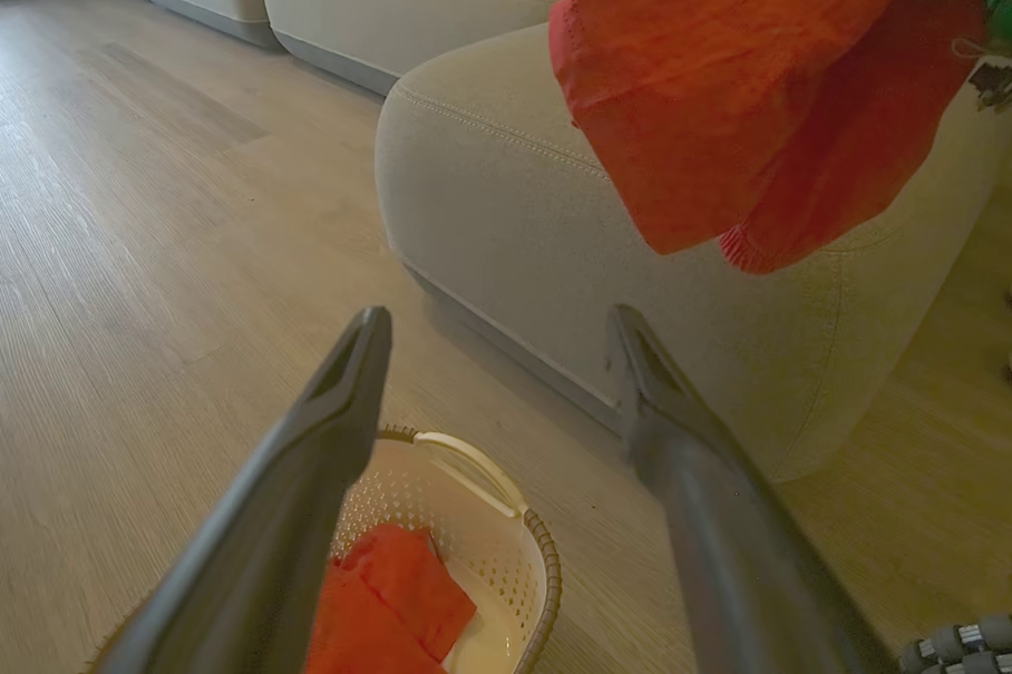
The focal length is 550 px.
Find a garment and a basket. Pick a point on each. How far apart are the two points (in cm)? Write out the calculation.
Garment: at (762, 74), depth ≈ 16.8 cm
Basket: at (430, 486), depth ≈ 48.0 cm
Gap across the image ≈ 29.7 cm
Depth gap = 48.0 − 16.8 = 31.2 cm
Total distance = √(gap across the image² + depth gap²) = √(29.7² + 31.2²) = 43.1 cm
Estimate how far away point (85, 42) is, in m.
1.970
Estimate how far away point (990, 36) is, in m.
0.158
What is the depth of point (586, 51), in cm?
18.6
